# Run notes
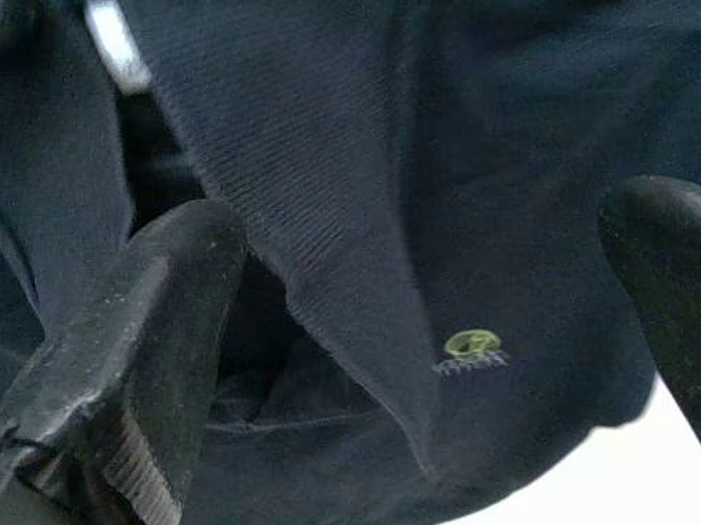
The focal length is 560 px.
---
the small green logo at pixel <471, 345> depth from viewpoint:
8.7 inches
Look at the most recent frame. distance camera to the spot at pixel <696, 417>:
3.2 inches
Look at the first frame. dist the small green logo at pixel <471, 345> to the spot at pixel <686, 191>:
5.7 inches
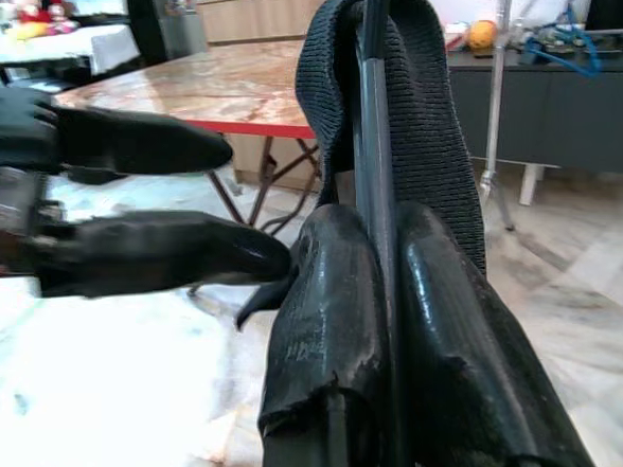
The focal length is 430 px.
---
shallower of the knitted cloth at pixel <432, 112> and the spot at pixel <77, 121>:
The knitted cloth at pixel <432, 112>
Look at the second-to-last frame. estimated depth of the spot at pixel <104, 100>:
5.0 inches
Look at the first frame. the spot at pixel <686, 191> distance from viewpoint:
3.3 inches
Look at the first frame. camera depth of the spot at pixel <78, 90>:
5.0 inches
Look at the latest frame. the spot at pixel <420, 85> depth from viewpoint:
4.8 inches
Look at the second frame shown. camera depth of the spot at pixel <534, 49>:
53.4 inches
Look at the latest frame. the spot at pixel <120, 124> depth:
7.2 inches
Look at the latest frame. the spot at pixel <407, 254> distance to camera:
2.9 inches
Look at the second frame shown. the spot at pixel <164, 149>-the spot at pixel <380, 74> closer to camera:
The spot at pixel <380, 74>
